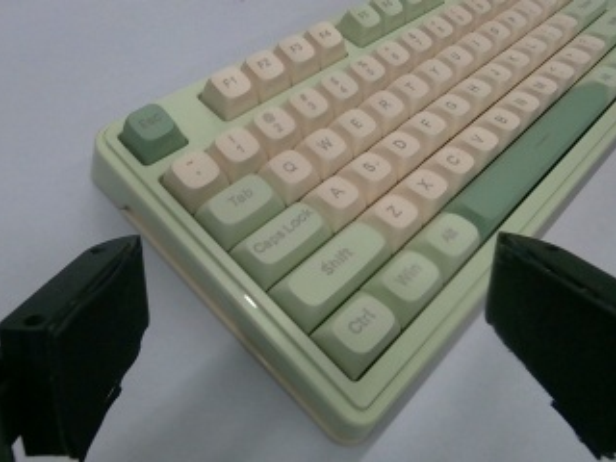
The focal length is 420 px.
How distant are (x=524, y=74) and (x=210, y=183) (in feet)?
0.552

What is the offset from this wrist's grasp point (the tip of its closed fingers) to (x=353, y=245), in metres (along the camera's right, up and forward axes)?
(0.014, 0.003, 0.025)

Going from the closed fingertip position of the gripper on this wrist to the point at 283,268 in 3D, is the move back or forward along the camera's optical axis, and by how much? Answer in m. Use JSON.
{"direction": "forward", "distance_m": 0.018}

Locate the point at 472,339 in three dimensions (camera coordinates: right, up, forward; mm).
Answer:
(59, -39, 156)

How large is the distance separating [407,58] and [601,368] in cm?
16.4

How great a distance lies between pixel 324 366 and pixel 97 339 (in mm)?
68

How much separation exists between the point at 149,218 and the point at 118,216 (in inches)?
1.17

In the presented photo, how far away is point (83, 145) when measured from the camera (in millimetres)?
190

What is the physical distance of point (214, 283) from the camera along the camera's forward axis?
134mm

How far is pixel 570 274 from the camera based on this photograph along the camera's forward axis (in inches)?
3.04

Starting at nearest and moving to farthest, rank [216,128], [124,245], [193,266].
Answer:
[124,245] < [193,266] < [216,128]

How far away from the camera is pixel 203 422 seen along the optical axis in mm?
128

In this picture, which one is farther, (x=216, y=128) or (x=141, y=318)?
(x=216, y=128)

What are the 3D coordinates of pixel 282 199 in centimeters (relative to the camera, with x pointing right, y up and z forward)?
(-1.0, 1.1, 15.0)

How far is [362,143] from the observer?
0.168 m

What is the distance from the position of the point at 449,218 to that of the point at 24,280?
0.157 metres

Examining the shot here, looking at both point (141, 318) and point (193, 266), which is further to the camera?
point (193, 266)

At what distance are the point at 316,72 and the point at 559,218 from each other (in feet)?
0.418

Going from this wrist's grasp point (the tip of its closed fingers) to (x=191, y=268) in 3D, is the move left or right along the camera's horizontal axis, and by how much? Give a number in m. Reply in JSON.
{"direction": "left", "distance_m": 0.041}

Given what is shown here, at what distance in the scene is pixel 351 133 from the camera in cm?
16.8

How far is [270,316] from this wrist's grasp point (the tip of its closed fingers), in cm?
2.5

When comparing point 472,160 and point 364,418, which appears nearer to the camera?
point 364,418

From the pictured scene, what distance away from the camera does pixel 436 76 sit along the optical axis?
197mm

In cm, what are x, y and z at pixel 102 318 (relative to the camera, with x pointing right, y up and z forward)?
(-3.7, -1.6, 7.2)

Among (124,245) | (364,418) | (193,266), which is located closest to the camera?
(124,245)

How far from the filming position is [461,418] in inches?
5.47

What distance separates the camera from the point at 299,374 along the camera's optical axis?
0.121 m
